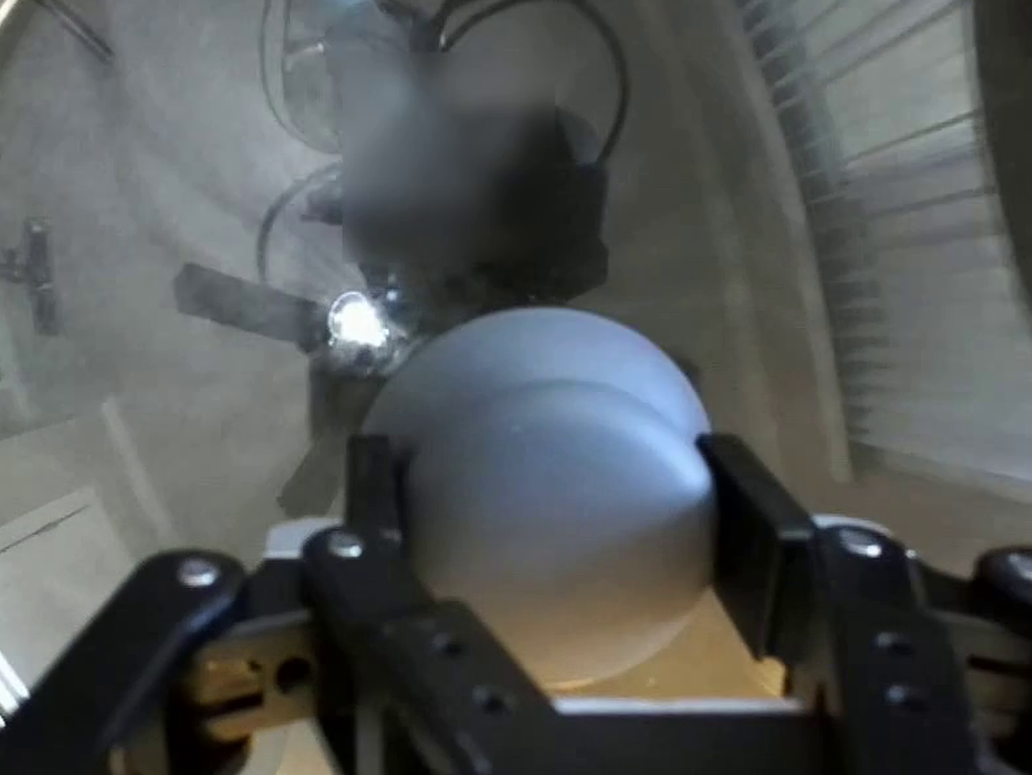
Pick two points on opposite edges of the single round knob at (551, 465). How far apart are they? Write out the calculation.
Real size ≈ 6.0 cm
Edge pixels: (495, 314), (628, 669)
Apparent size = sqrt((628 - 495)^2 + (669 - 314)^2) = 379 px
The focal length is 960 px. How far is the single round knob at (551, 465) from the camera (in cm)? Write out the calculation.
Distance = focal length * real size / apparent size = 960 * 6.0 / 379 = 15.2 cm
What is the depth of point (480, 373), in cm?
15.3
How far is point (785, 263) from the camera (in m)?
0.20
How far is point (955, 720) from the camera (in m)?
0.09
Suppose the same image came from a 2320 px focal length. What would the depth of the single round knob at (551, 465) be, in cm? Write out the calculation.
Distance = focal length * real size / apparent size = 2320 * 6.0 / 379 = 36.7 cm
